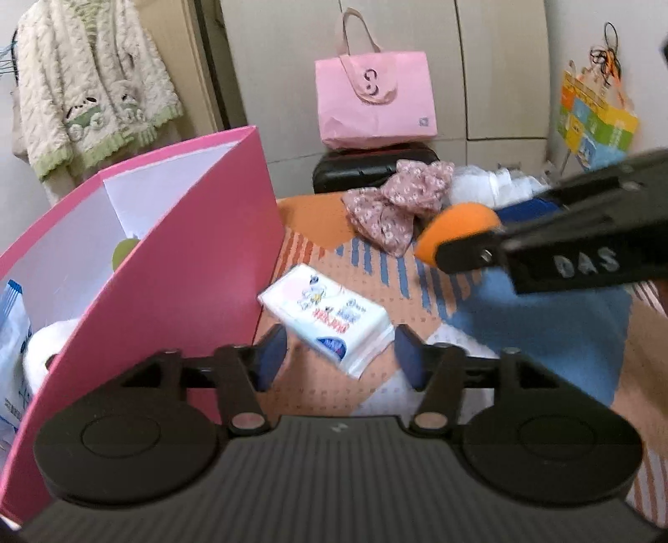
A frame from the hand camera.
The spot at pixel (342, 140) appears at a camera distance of 79.1 centimeters.
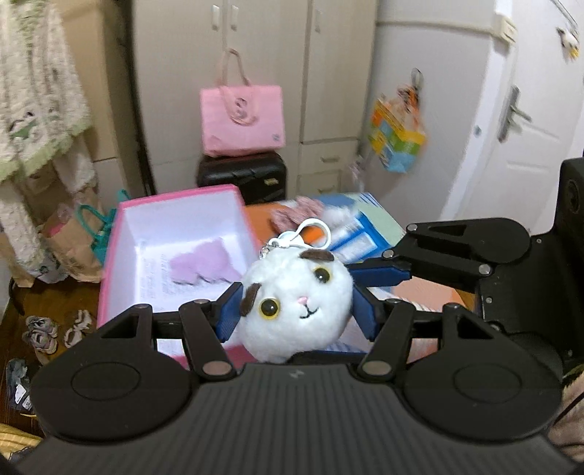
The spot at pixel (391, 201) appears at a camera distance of 124.3 centimeters.
